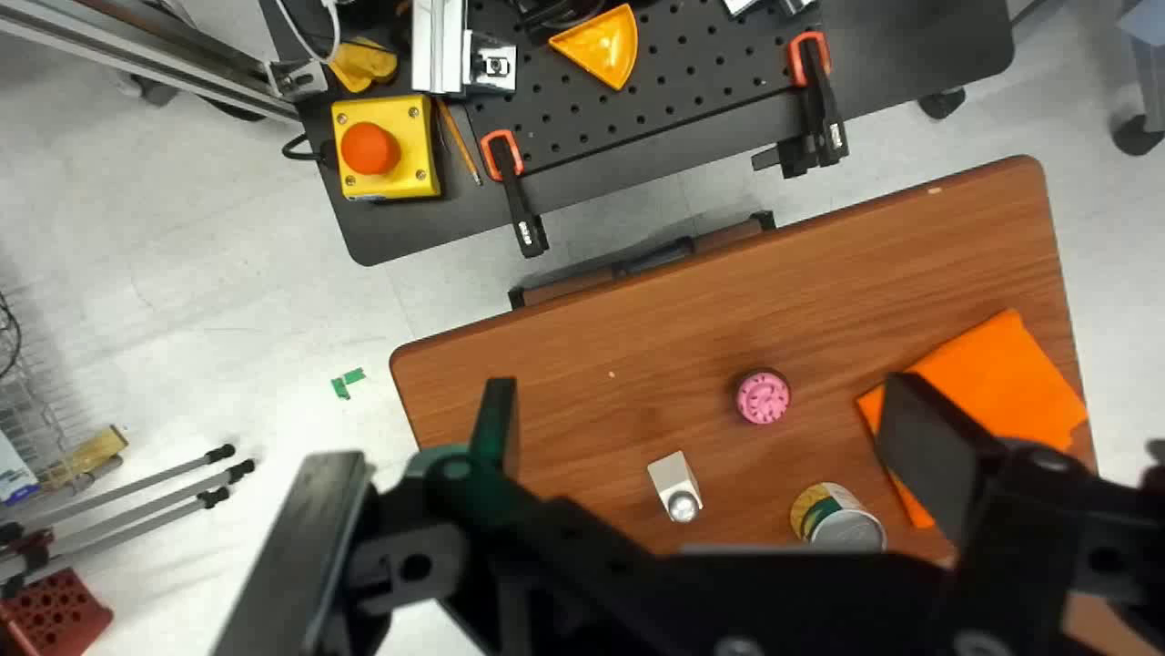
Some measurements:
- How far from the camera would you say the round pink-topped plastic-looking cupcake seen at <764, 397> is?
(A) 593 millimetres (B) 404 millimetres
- A
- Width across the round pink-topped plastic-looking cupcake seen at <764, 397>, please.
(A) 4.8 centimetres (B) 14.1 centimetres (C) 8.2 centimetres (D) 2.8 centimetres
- A
